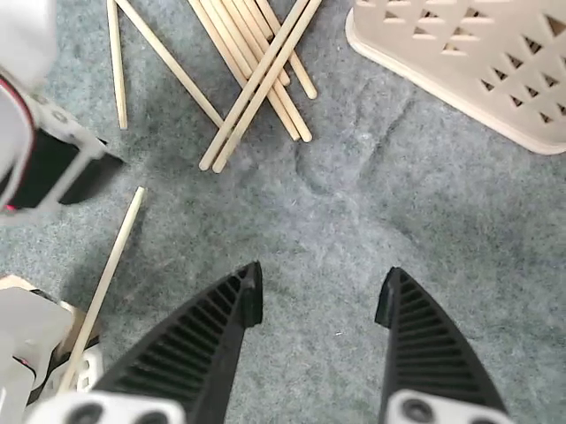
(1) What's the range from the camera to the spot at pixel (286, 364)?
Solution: The depth is 23.5cm.
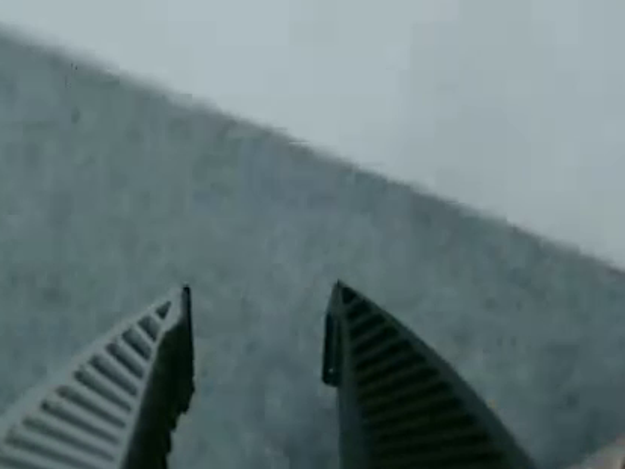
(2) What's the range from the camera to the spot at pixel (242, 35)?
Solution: The depth is 46.2cm.
